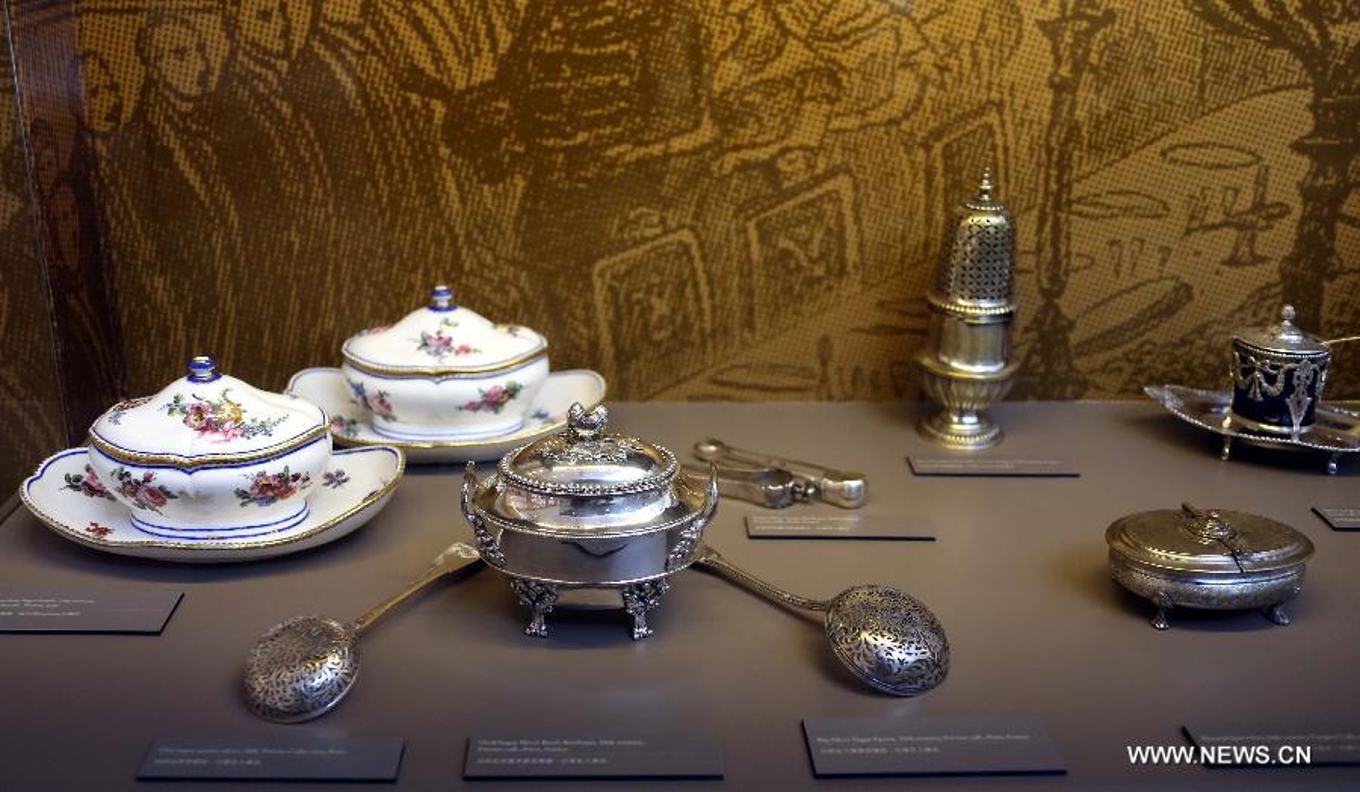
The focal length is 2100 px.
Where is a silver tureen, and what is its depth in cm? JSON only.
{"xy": [590, 519], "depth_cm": 122.8}
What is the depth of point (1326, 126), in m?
1.627
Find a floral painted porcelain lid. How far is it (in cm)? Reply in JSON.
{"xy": [207, 423], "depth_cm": 133.0}
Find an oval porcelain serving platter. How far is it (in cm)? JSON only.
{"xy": [120, 534], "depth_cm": 135.5}
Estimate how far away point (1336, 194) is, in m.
1.649
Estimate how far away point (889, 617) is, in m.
1.220
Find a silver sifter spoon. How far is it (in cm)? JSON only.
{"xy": [865, 631], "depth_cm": 121.4}
